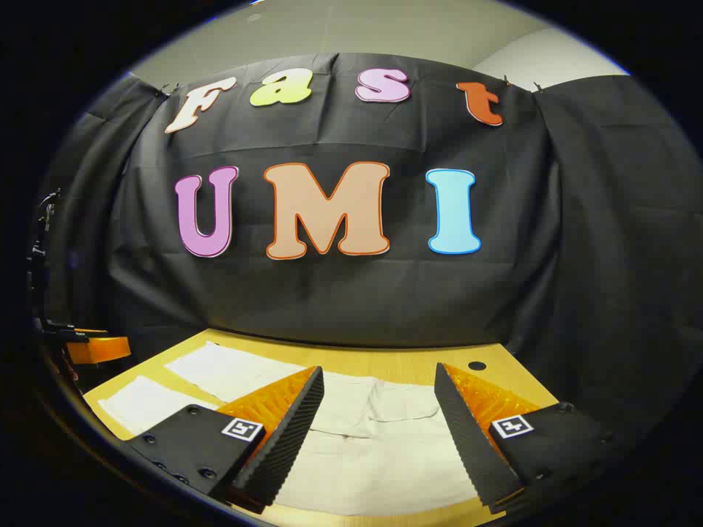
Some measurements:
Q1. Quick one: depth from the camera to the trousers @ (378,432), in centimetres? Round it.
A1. 30

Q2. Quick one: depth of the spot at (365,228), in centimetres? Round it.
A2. 56

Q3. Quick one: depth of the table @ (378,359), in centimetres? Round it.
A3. 58

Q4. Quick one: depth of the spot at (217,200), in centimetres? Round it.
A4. 57

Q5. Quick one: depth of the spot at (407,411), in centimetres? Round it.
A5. 36

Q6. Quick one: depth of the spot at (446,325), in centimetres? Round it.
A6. 59

